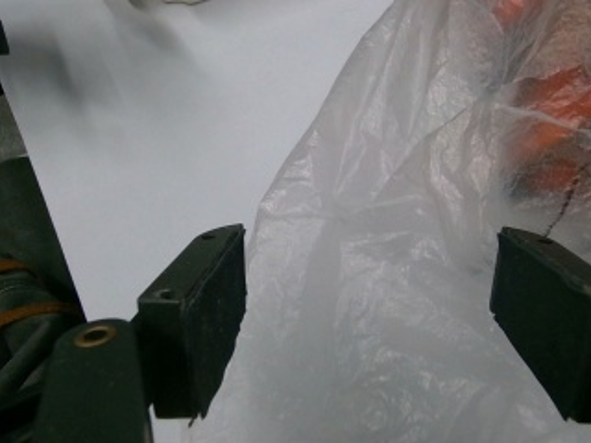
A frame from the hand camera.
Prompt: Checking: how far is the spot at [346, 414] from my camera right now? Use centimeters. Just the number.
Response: 14.3

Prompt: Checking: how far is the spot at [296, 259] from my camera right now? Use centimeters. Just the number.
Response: 18.4

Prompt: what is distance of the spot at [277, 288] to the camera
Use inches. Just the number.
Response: 6.9

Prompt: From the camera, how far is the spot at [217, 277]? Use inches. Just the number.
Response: 3.3

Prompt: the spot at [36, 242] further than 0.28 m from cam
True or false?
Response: true

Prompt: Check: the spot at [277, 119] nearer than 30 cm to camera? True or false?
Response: true

